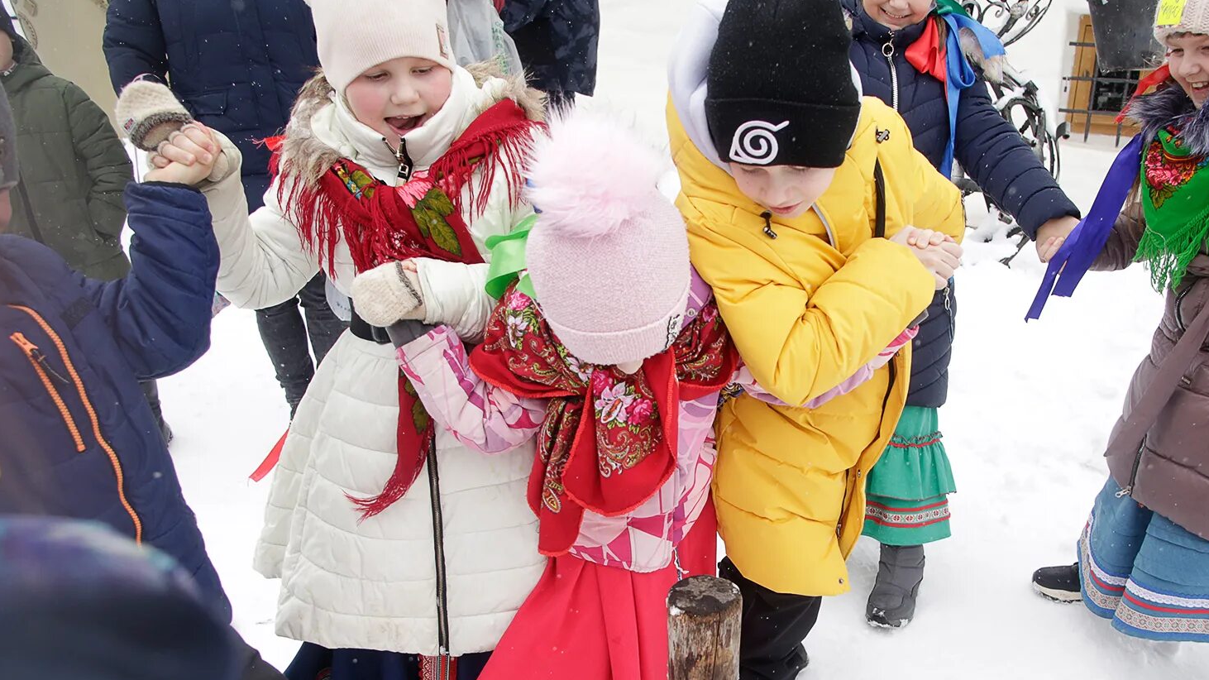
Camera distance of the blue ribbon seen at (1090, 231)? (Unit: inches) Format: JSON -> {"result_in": 57.4}
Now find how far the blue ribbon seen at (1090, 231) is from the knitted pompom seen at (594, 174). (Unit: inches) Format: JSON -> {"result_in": 31.8}
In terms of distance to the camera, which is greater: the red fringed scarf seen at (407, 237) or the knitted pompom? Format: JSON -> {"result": "red fringed scarf"}
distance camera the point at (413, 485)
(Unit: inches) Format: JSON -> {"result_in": 48.1}
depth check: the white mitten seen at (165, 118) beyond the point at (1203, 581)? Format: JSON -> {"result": false}
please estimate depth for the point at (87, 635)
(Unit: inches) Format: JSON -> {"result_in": 15.6}
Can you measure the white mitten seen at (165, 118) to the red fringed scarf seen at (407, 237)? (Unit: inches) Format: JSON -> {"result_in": 10.2}
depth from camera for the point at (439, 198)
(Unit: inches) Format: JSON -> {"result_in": 45.1}
